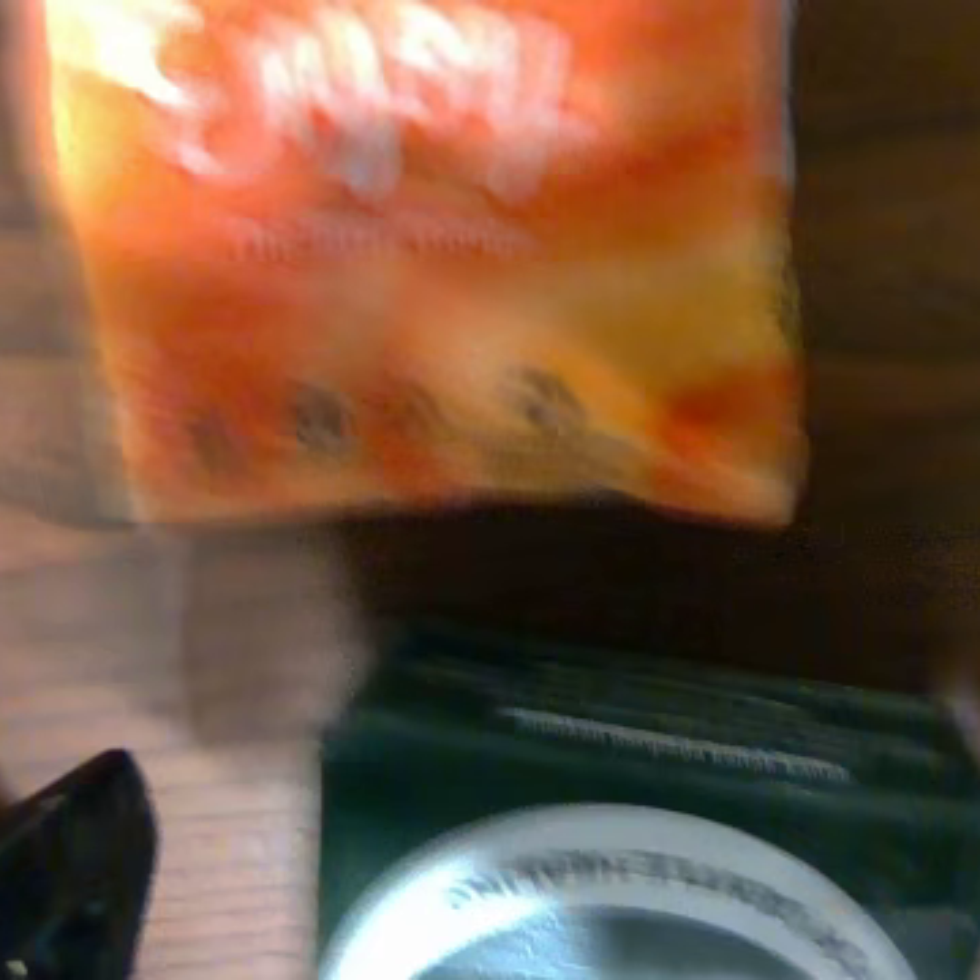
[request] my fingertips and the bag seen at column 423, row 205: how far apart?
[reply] Roughly 0.064 metres
